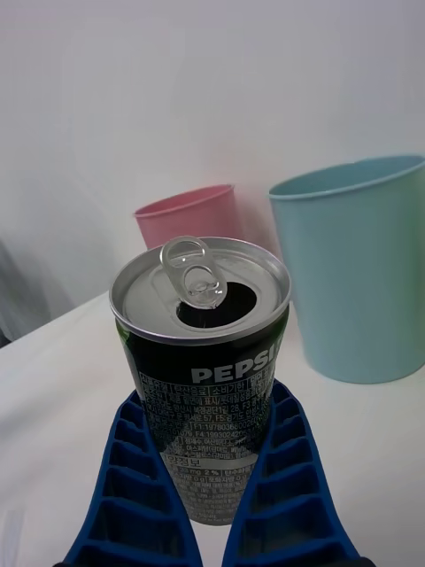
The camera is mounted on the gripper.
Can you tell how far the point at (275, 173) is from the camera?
Approx. 52.4 centimeters.
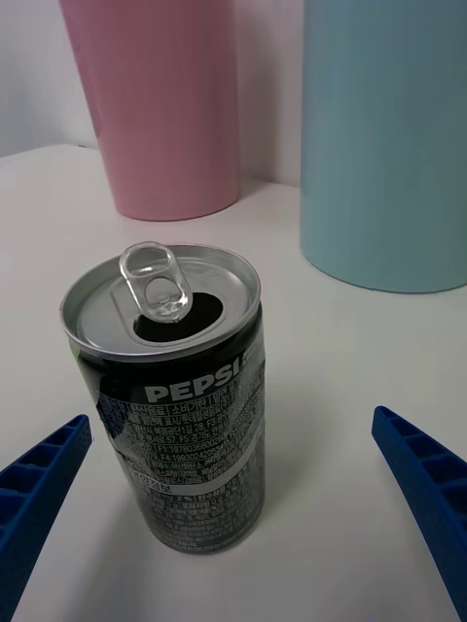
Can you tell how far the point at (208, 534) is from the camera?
Approx. 13.1 centimeters.
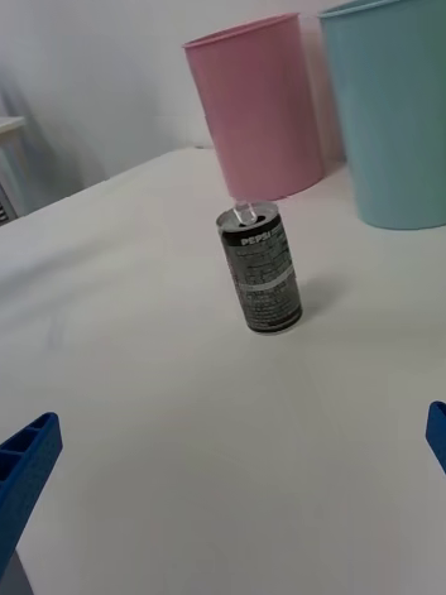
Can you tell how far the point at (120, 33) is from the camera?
Approx. 109.3 centimeters.
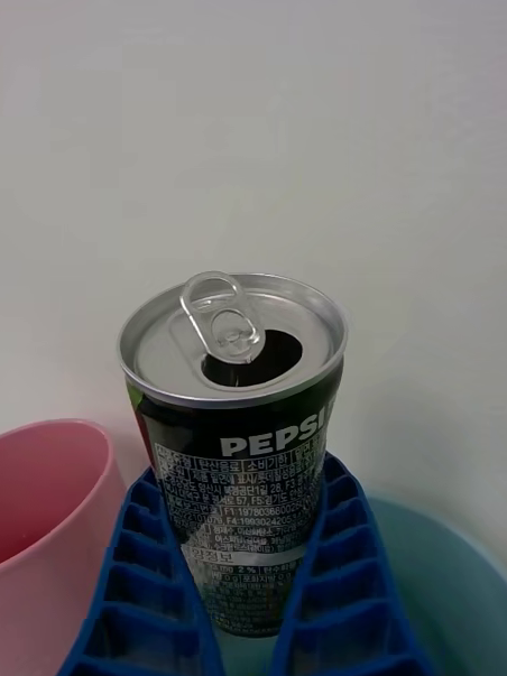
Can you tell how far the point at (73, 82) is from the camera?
Approx. 23.8 centimeters.
